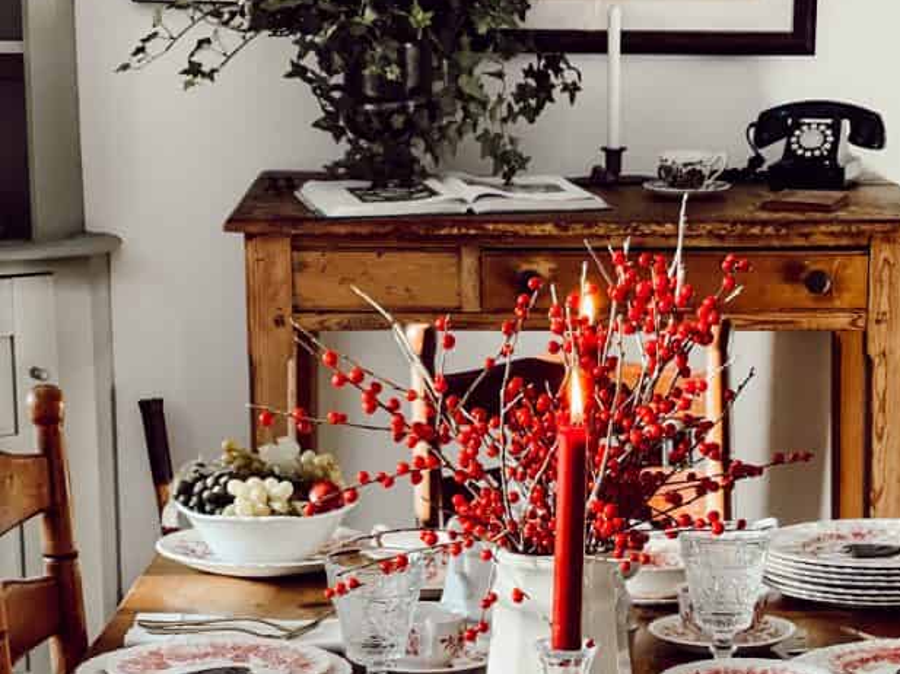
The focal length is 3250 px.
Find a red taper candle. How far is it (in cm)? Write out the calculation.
Pixel: (571, 525)
Edges: (568, 651), (573, 374)
Apparent size = sqrt((573 - 568)^2 + (651 - 374)^2) = 277 px
Physical size ≈ 18.3 cm
Distance from the camera = focal length * physical size / apparent size = 3250 * 18.3 / 277 = 214.7 cm
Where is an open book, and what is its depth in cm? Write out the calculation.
Pixel: (448, 197)
Edges: (299, 197), (601, 197)
Apparent size = 601 - 299 = 302 px
Physical size ≈ 43.2 cm
Distance from the camera = focal length * physical size / apparent size = 3250 * 43.2 / 302 = 464.9 cm
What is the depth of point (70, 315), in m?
5.103
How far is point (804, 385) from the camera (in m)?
5.362
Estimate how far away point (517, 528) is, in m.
2.579
